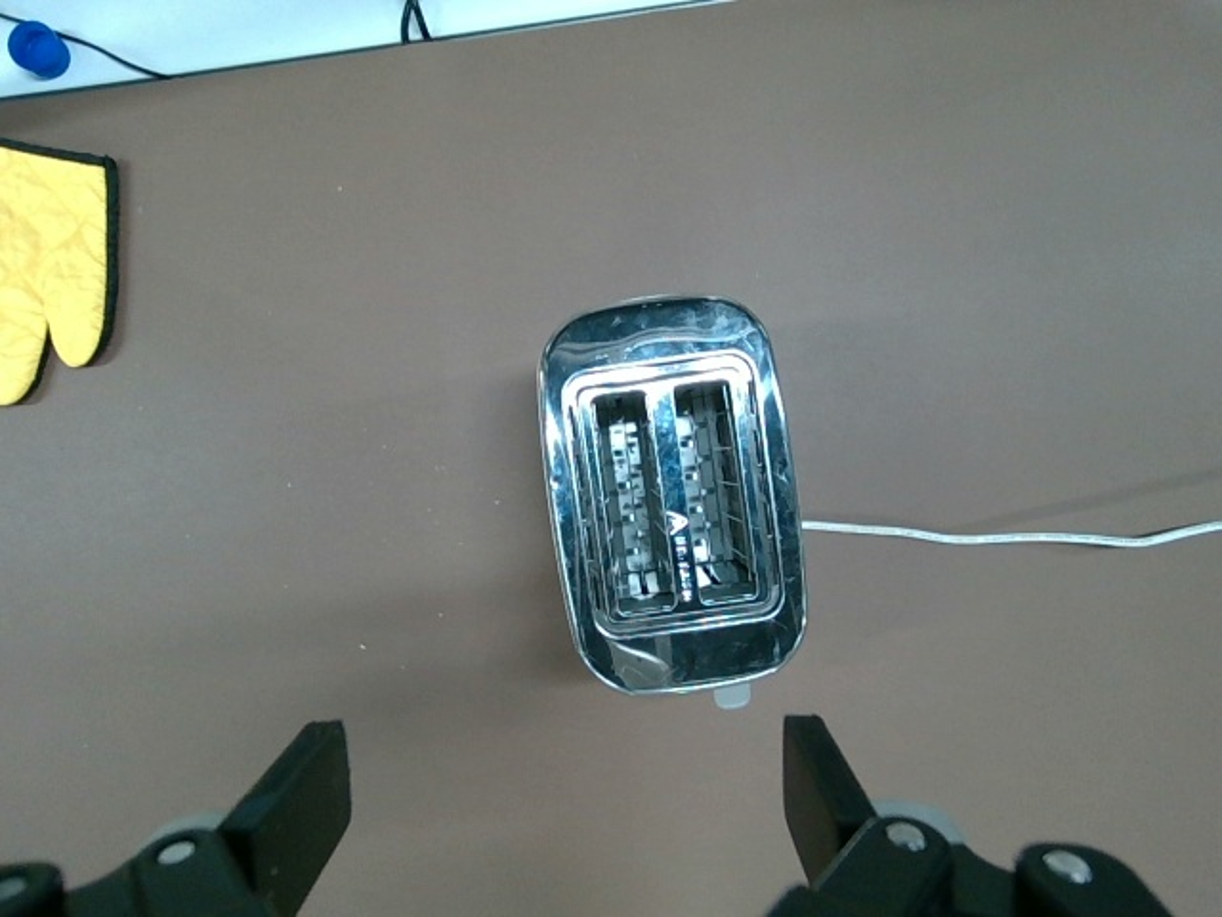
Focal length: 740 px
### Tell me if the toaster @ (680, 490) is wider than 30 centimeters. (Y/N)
N

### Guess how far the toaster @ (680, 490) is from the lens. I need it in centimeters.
46.4 centimeters

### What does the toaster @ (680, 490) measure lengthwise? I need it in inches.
9.8 inches

